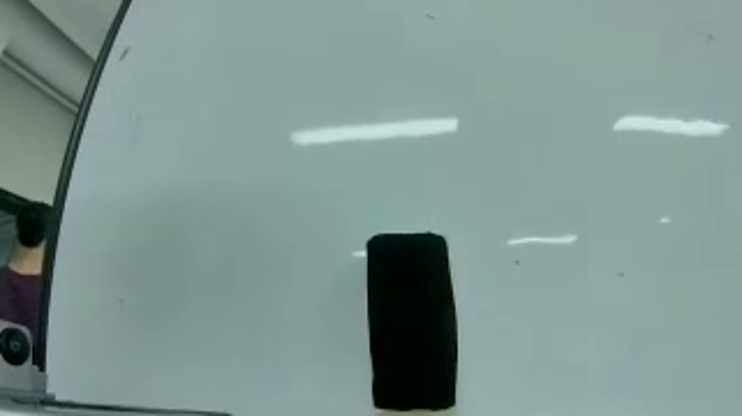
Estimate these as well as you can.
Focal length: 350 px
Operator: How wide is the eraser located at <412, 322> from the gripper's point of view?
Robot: 6.3 centimeters
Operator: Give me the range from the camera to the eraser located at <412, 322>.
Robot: 24.3 centimeters
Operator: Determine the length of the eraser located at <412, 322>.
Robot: 12.7 centimeters
